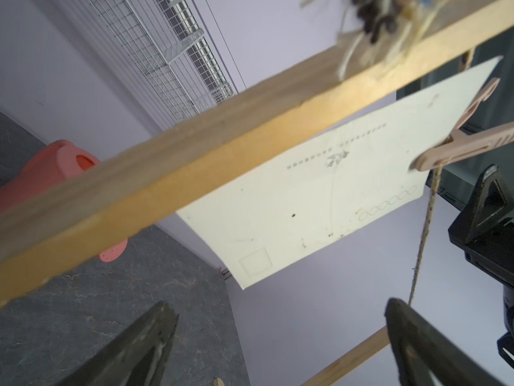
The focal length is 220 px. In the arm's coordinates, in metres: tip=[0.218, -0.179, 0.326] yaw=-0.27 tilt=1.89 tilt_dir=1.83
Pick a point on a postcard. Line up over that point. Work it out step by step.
Postcard: pixel (313, 201)
Where the gripper would land: below the picture
Error right in the picture ~ -0.028 m
Error up in the picture ~ 0.014 m
Picture right, in the arm's axes = (cos(yaw), sin(yaw)) = (cos(-0.27), sin(-0.27)) = (0.964, -0.267)
Picture up, in the arm's axes = (-sin(yaw), cos(yaw)) = (0.267, 0.964)
Move = error right * picture right + error up * picture up = -0.028 * (0.964, -0.267) + 0.014 * (0.267, 0.964) = (-0.023, 0.021) m
Target = tip + move = (0.218, -0.179) + (-0.023, 0.021) = (0.195, -0.158) m
Length of the move = sqrt((-0.023)**2 + 0.021**2) = 0.031 m
Lined up before moving (within 0.02 m)? 0.031 >= 0.02, so no
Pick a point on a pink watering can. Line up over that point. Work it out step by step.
Pink watering can: pixel (40, 174)
Where the gripper would land: below the picture
Error right in the picture ~ -0.252 m
Error up in the picture ~ 0.181 m
Picture right, in the arm's axes = (cos(yaw), sin(yaw)) = (cos(-0.27), sin(-0.27)) = (0.964, -0.267)
Picture up, in the arm's axes = (-sin(yaw), cos(yaw)) = (0.267, 0.964)
Move = error right * picture right + error up * picture up = -0.252 * (0.964, -0.267) + 0.181 * (0.267, 0.964) = (-0.195, 0.242) m
Target = tip + move = (0.218, -0.179) + (-0.195, 0.242) = (0.023, 0.063) m
Length of the move = sqrt((-0.195)**2 + 0.242**2) = 0.311 m
Lined up before moving (within 0.02 m)? 0.311 >= 0.02, so no
